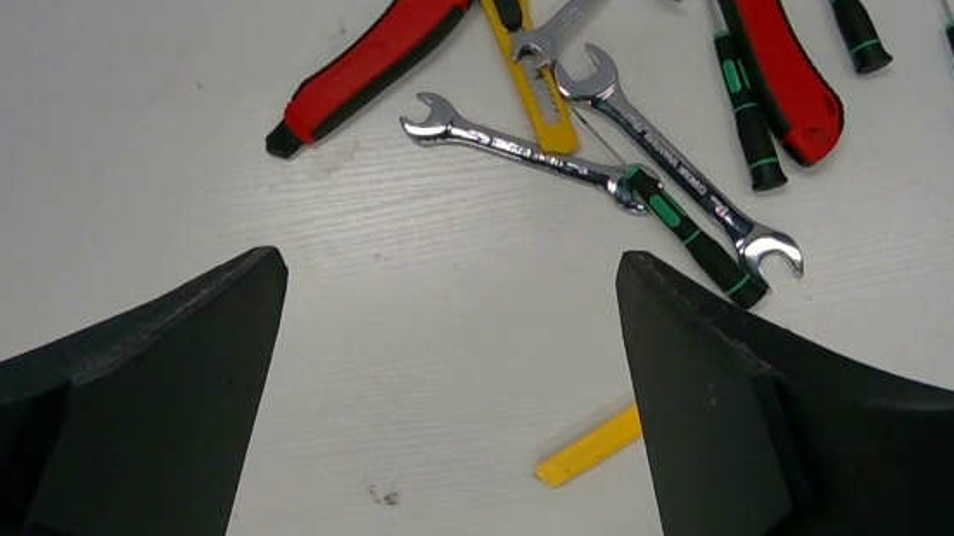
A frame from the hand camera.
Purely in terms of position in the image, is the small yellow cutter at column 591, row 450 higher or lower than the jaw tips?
Lower
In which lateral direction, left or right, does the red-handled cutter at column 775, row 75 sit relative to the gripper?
Right
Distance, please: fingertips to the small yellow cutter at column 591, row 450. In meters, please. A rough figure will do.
0.24 meters
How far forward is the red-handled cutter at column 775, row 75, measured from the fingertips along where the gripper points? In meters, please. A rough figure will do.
0.21 meters
